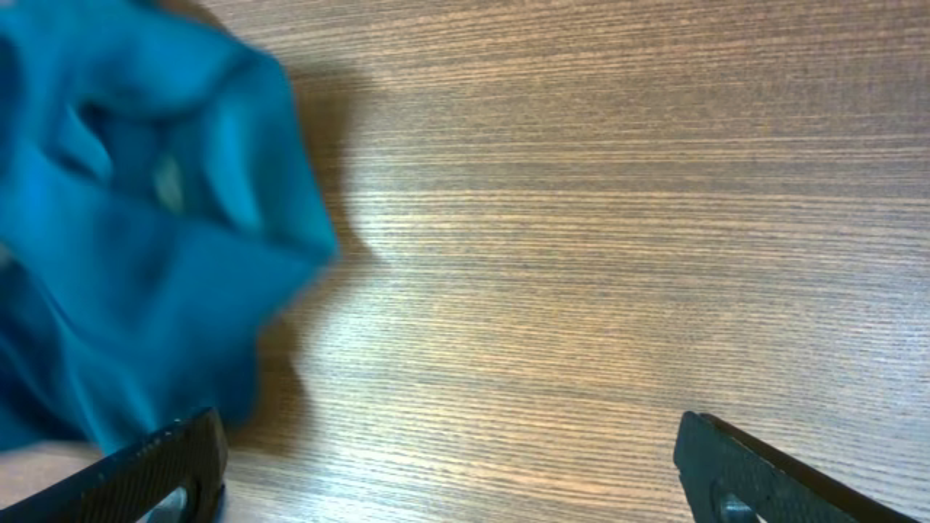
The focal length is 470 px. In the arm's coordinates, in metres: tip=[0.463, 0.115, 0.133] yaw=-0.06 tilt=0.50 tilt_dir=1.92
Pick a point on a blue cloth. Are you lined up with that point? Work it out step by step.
Blue cloth: at (166, 230)
Spot straight below the gripper: (523, 337)
Error right in the picture ≈ -0.187 m
Error up in the picture ≈ 0.054 m
Picture right, in the arm's axes = (cos(yaw), sin(yaw)) = (cos(-0.06), sin(-0.06)) = (0.998, -0.060)
Picture up, in the arm's axes = (-sin(yaw), cos(yaw)) = (0.060, 0.998)
Move = error right * picture right + error up * picture up = -0.187 * (0.998, -0.060) + 0.054 * (0.060, 0.998) = (-0.183, 0.065) m
Target = tip + move = (0.463, 0.115) + (-0.183, 0.065) = (0.280, 0.180) m
Distance to move = sqrt((-0.183)^2 + 0.065^2) = 0.194 m
Lined up (within 0.02 m)? 0.194 >= 0.02, so no
